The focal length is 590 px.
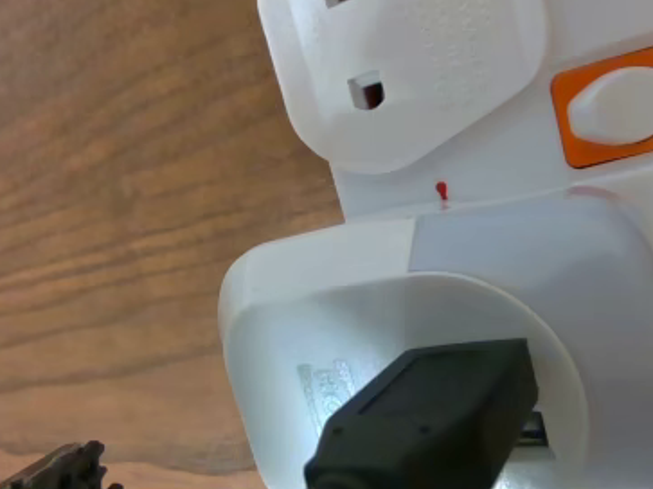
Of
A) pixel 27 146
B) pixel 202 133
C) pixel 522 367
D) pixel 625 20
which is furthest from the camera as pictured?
pixel 27 146

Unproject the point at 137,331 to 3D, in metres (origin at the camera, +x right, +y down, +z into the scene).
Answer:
(-0.058, 0.027, 0.184)

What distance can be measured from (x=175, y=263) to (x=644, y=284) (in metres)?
0.13

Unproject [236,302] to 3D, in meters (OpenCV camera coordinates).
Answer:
(-0.014, 0.009, 0.091)

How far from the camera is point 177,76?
15.5 cm

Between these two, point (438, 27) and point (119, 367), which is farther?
point (119, 367)

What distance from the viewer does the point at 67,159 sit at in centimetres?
18.1

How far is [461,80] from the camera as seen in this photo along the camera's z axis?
9.3 centimetres

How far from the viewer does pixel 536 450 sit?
70mm

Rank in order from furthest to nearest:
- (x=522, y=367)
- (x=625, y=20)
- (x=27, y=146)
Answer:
1. (x=27, y=146)
2. (x=625, y=20)
3. (x=522, y=367)

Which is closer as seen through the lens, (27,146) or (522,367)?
(522,367)

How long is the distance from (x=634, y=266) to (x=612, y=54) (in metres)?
0.04

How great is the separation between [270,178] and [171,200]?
0.03m

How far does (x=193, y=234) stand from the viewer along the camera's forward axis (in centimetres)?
16.5

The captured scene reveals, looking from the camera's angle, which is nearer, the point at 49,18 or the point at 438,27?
the point at 438,27

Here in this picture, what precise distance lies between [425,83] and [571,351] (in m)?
0.05

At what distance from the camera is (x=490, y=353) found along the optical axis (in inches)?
2.53

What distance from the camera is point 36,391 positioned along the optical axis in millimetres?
215

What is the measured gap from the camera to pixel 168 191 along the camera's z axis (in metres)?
0.17

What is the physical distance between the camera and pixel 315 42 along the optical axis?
4.06 inches

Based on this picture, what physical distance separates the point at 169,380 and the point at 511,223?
0.452ft

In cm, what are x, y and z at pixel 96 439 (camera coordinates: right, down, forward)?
(-7.9, 6.8, 20.6)
